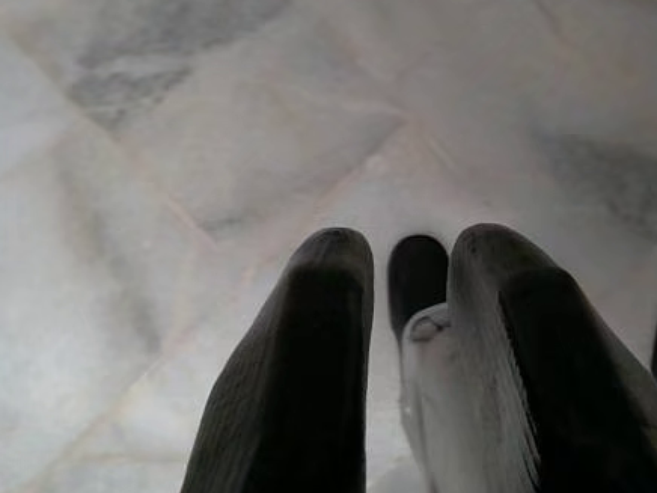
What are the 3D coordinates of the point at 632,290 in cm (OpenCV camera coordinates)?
(32.4, 4.7, 63.7)

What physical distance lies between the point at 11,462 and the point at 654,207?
75.0 centimetres

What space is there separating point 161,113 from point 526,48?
40.4cm

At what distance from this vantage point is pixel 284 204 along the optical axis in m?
0.667

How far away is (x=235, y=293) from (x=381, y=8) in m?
0.348

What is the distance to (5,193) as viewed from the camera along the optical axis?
2.280 feet

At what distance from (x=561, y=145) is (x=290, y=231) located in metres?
0.307

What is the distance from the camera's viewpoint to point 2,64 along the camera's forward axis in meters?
0.690

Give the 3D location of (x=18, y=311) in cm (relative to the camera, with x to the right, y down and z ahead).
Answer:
(-33.9, 7.0, 69.8)

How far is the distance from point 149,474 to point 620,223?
0.573 m

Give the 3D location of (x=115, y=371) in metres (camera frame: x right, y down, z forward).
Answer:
(-0.230, 0.135, 0.690)

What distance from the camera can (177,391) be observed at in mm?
684

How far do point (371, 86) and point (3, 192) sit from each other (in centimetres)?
42.2

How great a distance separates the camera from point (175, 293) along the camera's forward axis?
0.680 metres

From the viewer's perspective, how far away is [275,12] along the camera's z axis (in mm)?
660

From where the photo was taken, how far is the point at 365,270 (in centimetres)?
9.7

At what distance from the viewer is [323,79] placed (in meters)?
0.658

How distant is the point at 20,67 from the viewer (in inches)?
27.08
